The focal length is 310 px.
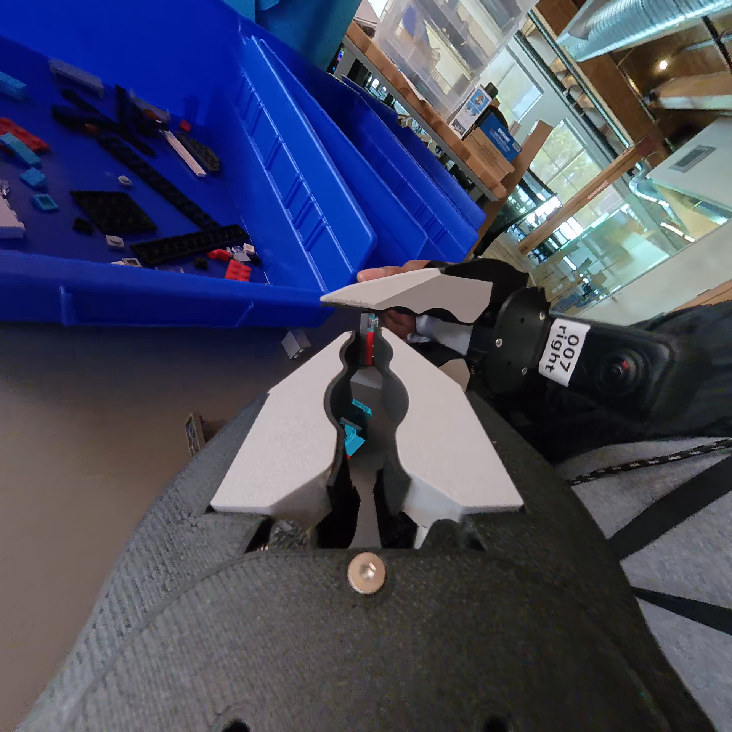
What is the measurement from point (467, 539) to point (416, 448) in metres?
0.022

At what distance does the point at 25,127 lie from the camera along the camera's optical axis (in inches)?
7.86

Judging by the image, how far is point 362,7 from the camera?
3.990ft

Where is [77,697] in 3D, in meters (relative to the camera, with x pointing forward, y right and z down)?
(0.041, -0.039, 0.045)

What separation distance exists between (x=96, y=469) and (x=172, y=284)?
0.089 meters

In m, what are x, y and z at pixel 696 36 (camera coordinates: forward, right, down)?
(3.654, 3.935, -3.917)

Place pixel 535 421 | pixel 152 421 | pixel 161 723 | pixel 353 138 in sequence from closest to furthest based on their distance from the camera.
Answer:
pixel 161 723 < pixel 152 421 < pixel 535 421 < pixel 353 138

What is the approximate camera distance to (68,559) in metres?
0.116

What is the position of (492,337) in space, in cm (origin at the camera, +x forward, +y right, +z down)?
(19.2, 7.9, -1.8)

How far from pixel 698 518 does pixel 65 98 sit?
546 mm

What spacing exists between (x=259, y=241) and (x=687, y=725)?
12.11 inches

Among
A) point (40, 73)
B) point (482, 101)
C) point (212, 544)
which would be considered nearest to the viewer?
point (212, 544)

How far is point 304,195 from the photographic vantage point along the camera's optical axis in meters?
0.233

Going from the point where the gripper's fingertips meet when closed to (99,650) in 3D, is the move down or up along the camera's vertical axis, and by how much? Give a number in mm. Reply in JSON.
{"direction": "down", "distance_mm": 58}

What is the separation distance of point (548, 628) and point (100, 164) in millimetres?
334

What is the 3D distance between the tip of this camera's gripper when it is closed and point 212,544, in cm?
11.1

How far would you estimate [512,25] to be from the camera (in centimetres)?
111.8

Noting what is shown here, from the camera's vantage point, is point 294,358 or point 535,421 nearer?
point 294,358

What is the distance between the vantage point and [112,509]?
5.14 inches

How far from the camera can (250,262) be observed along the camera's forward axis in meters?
0.259

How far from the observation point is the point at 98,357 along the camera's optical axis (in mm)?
158

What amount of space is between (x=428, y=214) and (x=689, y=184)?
5.920 metres

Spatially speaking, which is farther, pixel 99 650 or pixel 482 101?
pixel 482 101

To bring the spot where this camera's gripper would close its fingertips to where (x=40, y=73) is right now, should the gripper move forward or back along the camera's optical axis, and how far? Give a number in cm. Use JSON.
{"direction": "forward", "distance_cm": 8.0}

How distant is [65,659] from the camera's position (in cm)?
10.4

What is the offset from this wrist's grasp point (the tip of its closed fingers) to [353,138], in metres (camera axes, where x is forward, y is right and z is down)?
(0.323, -0.020, -0.335)
